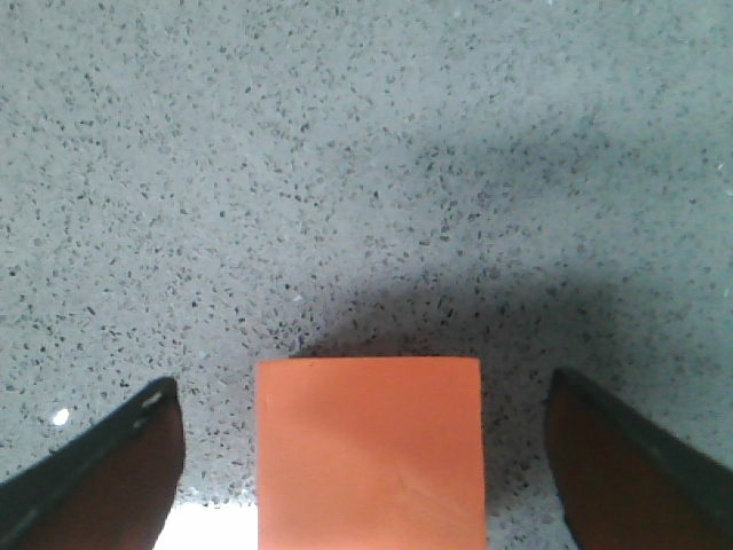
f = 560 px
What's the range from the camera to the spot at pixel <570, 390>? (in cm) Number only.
10.2
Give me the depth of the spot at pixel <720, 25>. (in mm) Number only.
234
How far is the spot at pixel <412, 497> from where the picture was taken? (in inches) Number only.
5.6
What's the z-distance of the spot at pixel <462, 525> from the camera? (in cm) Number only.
14.2
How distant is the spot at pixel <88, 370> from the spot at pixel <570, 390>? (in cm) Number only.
17.5
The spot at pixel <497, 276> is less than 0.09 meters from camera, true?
No.
